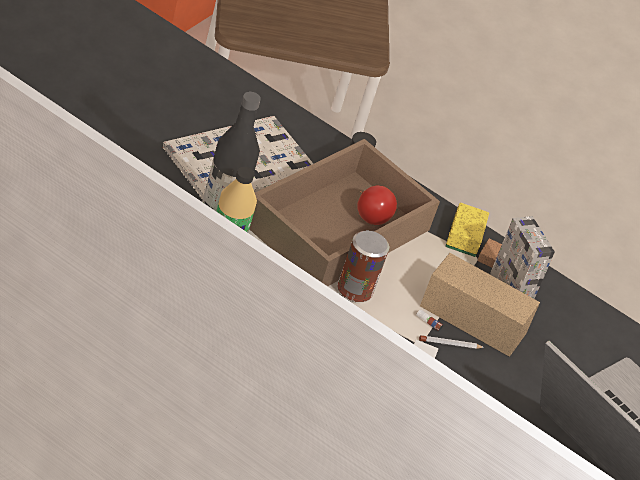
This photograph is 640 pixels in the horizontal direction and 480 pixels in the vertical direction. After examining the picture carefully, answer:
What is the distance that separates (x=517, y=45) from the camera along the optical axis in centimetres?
580.4

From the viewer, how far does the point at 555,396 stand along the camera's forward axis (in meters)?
3.284

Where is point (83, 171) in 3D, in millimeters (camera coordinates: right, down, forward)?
(-365, -106, 2994)

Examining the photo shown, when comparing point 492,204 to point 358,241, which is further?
point 492,204

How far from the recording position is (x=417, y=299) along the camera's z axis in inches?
137.53

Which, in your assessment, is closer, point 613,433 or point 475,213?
point 613,433

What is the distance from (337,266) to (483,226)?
33.5 cm

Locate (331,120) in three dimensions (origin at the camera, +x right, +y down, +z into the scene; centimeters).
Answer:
(3.2, -32.9, 533.9)

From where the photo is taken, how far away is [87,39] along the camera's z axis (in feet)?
12.520

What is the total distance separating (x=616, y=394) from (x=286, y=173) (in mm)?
742

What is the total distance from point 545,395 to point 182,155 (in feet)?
2.700

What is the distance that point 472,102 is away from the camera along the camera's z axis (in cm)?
554.8

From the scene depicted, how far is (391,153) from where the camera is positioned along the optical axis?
5.296 metres

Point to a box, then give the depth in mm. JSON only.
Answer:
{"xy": [479, 304], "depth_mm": 3410}

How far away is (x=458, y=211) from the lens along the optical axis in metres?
3.634

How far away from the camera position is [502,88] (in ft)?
18.471

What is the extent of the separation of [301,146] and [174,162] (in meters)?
0.267

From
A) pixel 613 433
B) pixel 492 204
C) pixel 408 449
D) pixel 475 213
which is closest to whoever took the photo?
pixel 408 449
